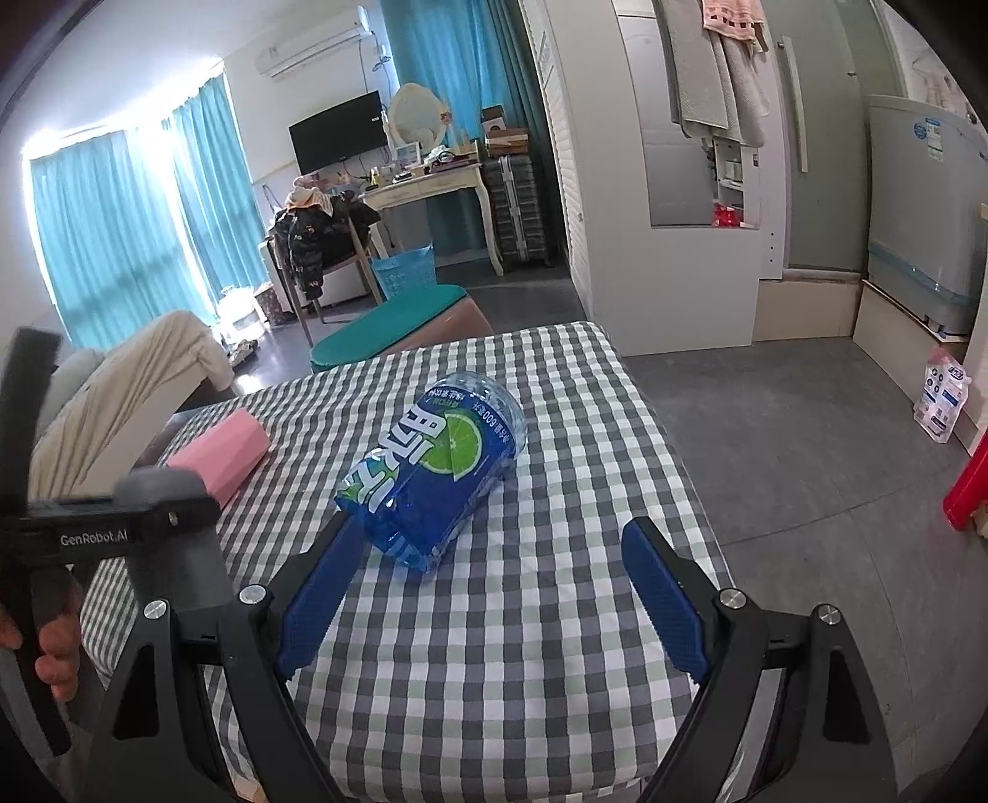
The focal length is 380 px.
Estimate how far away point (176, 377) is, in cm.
120.9
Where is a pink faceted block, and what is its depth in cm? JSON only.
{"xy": [219, 453], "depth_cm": 27.0}
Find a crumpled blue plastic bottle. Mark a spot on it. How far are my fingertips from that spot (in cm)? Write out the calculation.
Where the fingertips would meet: pixel (497, 519), depth ≈ 12.9 cm
Crumpled blue plastic bottle: pixel (431, 470), depth ≈ 18.9 cm
Forward = object depth - fingertip depth = 18.9 - 12.9 = 6.0 cm
Right of the fingertips ≈ -3.2 cm
Down from the fingertips ≈ -0.9 cm
Total distance = √(forward² + right² + down²) = √(6.0² + (-3.2)² + (-0.9)²) = 6.9 cm
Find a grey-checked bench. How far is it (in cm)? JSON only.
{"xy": [524, 629], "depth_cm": 17.0}
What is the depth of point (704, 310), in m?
1.13
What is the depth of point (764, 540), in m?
0.65
